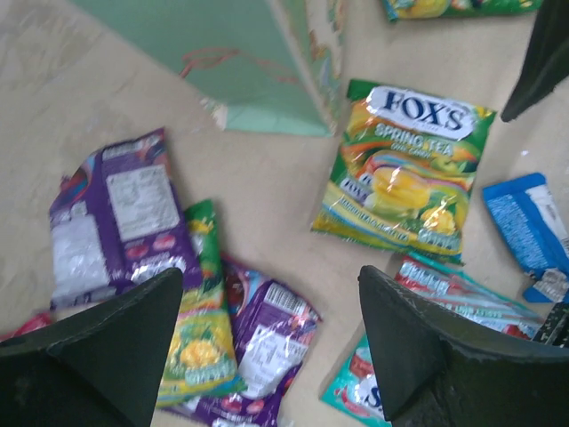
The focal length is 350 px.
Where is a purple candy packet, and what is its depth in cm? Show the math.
Location: (119, 231)
Opposite edges: (51, 227), (180, 208)
Size in the image = sqrt((180 - 51)^2 + (227 - 208)^2) = 130 px
Actual size ≈ 11.0 cm
Depth = focal length * actual size / size in the image = 350 * 11.0 / 130 = 29.6 cm
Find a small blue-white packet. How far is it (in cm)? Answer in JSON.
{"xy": [520, 204], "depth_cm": 30.9}
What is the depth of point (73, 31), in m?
0.362
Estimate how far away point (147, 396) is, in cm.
11.1
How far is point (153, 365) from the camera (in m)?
0.115
